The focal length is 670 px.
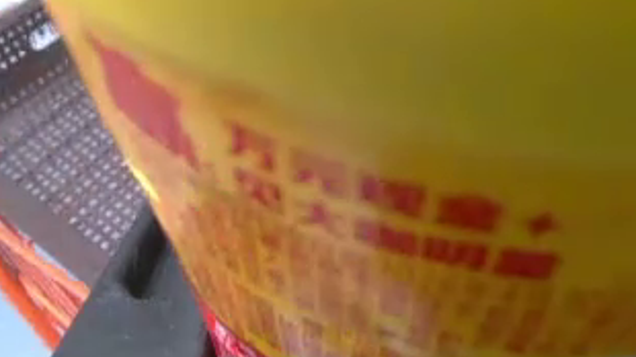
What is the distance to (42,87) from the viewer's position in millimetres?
644

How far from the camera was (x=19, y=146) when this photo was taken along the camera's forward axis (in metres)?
0.61

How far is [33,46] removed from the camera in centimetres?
62.7

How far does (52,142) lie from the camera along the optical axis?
2.003ft
